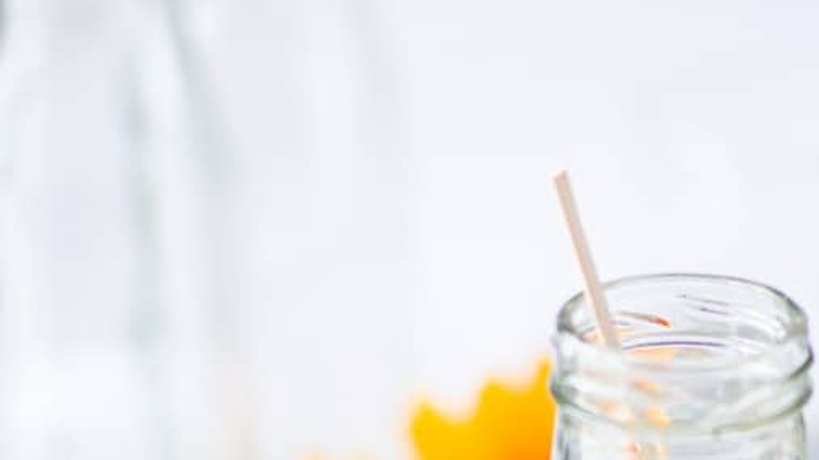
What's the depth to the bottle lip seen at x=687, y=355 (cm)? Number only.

66.0

